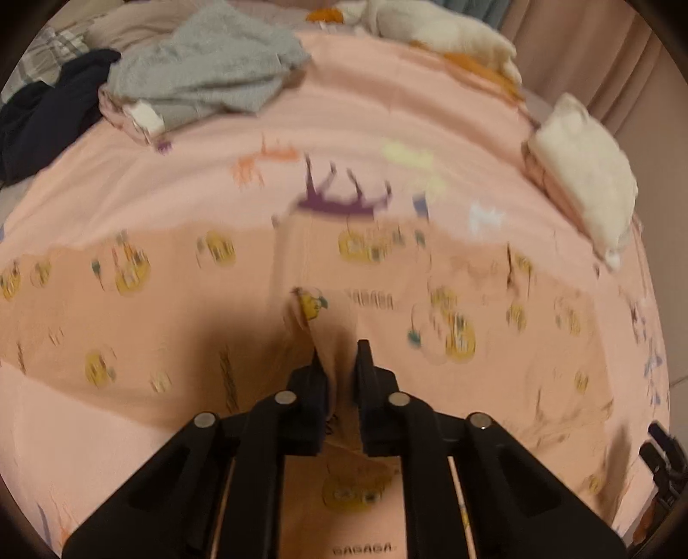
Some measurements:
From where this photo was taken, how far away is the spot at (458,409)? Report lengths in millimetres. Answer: 126 millimetres
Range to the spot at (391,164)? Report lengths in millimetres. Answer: 223 millimetres
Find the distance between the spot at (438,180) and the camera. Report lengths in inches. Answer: 9.0 inches
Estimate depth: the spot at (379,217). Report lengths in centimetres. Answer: 18.6 centimetres
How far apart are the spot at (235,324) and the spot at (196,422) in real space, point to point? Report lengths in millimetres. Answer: 66 millimetres
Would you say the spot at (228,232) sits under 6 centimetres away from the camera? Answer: No
